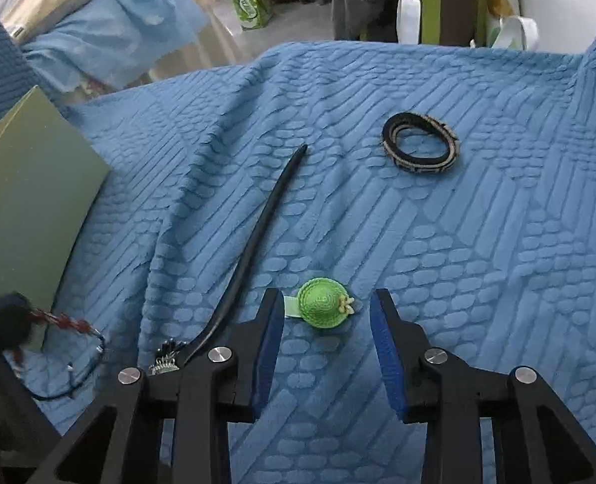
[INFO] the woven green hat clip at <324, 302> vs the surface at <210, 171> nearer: the woven green hat clip at <324, 302>
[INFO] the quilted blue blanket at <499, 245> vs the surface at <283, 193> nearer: the quilted blue blanket at <499, 245>
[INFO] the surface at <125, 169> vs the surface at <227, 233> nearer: the surface at <227, 233>
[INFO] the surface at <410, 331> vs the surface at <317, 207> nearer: the surface at <410, 331>
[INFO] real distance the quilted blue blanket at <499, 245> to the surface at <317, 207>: 0.107 m
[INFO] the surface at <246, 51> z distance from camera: 1.083 m
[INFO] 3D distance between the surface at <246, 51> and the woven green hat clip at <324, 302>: 1.265 m
